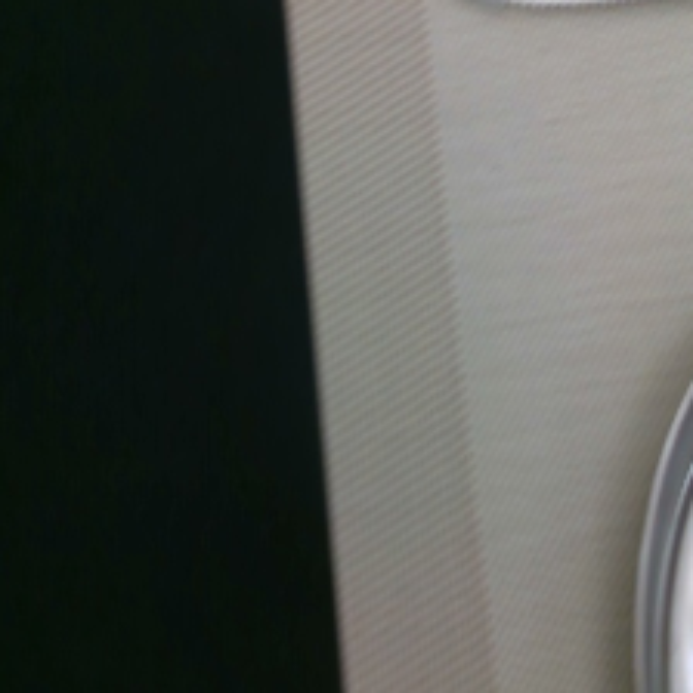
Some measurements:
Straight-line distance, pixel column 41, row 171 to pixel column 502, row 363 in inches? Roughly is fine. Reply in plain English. The straight-line distance between pixel column 41, row 171 and pixel column 502, row 363 is 6 inches.
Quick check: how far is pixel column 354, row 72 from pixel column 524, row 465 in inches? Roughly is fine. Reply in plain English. The vector from pixel column 354, row 72 to pixel column 524, row 465 has a length of 4 inches.
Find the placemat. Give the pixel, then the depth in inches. column 527, row 310, 9 inches
